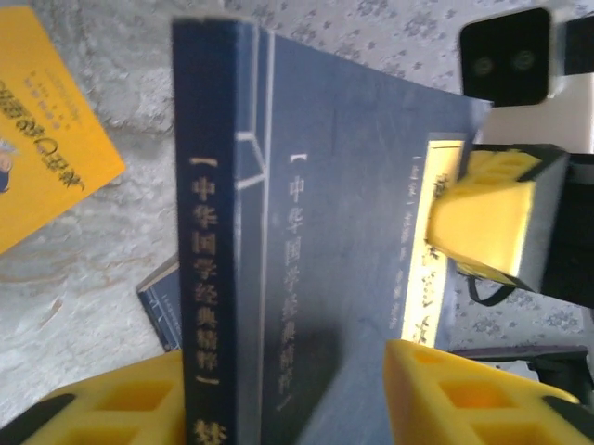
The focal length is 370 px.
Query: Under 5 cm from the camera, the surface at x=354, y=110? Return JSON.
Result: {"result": false}
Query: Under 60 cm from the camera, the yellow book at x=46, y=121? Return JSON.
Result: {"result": true}
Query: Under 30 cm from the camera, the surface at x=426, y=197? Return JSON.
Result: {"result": true}
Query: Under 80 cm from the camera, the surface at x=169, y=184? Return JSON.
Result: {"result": true}
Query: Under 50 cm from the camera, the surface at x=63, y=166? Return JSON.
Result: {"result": true}
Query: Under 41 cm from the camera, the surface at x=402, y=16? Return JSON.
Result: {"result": false}
